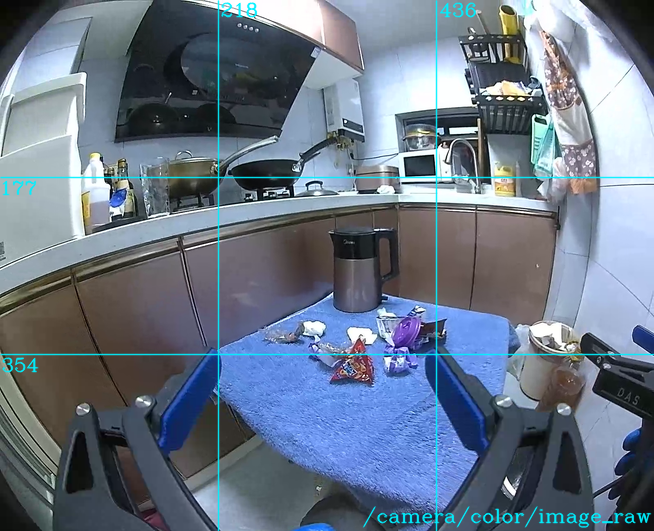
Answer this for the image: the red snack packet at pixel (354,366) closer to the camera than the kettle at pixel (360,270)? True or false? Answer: true
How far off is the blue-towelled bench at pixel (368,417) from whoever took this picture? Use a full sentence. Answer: In camera coordinates, the blue-towelled bench at pixel (368,417) has a depth of 35.3 centimeters.
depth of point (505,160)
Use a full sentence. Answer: The distance between the lens and point (505,160) is 123.3 centimeters.
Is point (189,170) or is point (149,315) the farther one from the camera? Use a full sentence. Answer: Of point (189,170) and point (149,315), the camera is farther from point (189,170).
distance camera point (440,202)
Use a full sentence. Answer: The estimated depth of point (440,202) from the camera is 117.8 centimeters.
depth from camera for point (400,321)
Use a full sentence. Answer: Point (400,321) is at a depth of 57.8 centimeters.
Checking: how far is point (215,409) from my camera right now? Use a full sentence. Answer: The camera sees point (215,409) at a depth of 57.3 centimeters.
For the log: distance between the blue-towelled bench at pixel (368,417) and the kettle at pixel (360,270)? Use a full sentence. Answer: The distance from the blue-towelled bench at pixel (368,417) to the kettle at pixel (360,270) is 43.6 centimeters.
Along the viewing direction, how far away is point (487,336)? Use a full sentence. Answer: Relative to the camera, point (487,336) sits at a depth of 51.2 centimeters.
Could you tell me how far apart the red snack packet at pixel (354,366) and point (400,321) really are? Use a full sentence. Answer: The actual distance between the red snack packet at pixel (354,366) and point (400,321) is close to 19.6 centimeters.
